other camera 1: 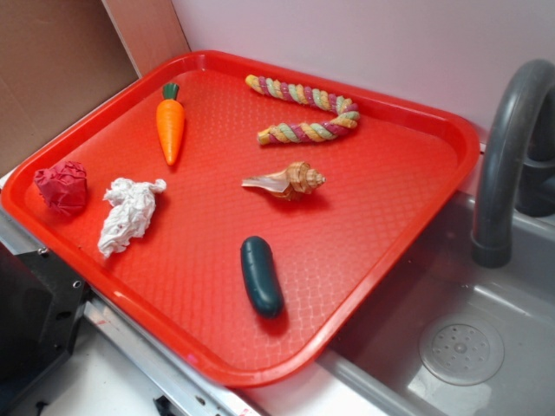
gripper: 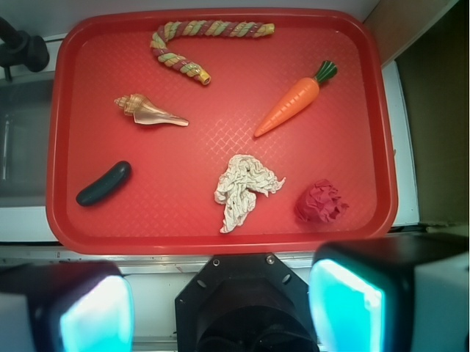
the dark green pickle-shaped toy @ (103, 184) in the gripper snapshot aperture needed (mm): 21
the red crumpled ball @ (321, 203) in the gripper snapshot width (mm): 51
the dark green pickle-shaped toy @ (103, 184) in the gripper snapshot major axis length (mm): 72
